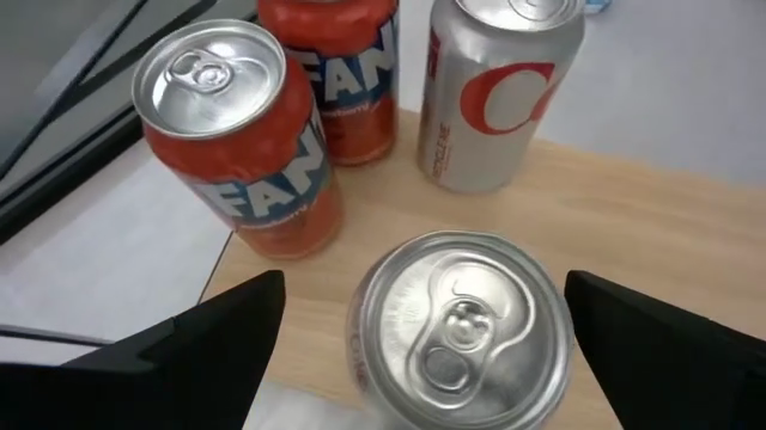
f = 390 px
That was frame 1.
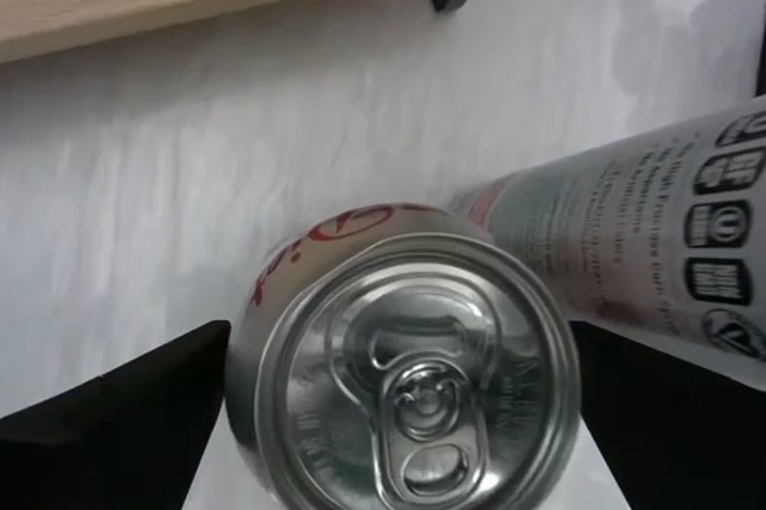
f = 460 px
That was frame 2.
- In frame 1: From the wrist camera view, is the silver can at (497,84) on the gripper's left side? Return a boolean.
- False
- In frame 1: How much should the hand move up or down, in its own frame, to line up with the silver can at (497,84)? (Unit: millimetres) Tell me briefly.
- Approximately 53 millimetres up.
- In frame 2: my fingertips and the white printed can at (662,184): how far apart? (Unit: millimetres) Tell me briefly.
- 64 millimetres from the fingertips.
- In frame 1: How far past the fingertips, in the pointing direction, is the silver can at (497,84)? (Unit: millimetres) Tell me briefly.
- Around 71 millimetres to go.
